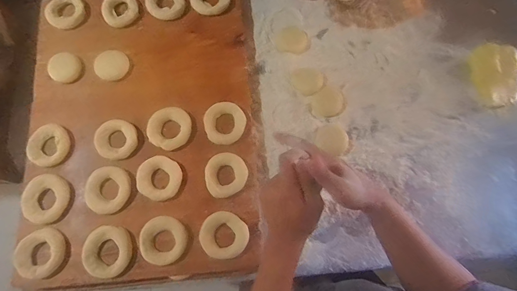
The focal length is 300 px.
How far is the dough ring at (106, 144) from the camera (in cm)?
56.6
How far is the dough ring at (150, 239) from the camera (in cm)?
51.9
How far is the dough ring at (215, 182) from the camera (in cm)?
55.1
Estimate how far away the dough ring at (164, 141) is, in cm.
57.5
